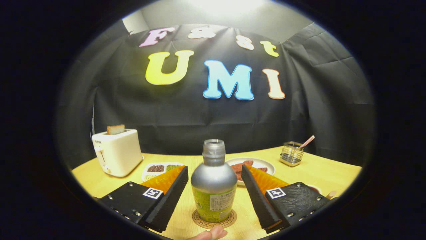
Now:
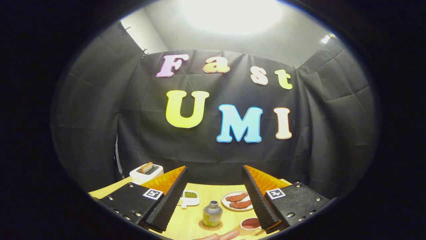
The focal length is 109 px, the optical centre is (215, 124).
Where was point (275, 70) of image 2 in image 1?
[261, 41]
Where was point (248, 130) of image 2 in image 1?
[238, 86]
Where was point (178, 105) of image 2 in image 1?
[159, 64]
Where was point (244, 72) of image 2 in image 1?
[229, 39]
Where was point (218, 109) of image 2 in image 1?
[204, 65]
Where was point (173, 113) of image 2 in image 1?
[154, 71]
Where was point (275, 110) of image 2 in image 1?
[264, 70]
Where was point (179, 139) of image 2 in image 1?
[159, 99]
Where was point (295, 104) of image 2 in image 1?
[283, 70]
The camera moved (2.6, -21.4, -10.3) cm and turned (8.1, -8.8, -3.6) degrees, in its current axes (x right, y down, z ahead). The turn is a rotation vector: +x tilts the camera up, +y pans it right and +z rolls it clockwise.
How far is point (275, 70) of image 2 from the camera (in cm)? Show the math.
In image 1: (261, 41)
Lens distortion: too large to triangulate
Depth ≈ 86.6 cm
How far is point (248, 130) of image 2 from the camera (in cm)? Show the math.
In image 1: (238, 86)
Lens distortion: too large to triangulate
Depth ≈ 74.0 cm
